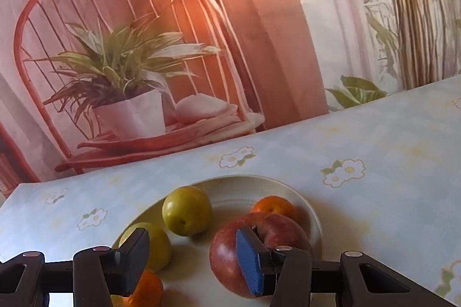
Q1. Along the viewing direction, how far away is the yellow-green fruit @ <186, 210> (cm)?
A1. 28.2 cm.

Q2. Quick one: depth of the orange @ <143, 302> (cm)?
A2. 22.2 cm.

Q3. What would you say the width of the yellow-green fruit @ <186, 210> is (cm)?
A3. 4.5 cm.

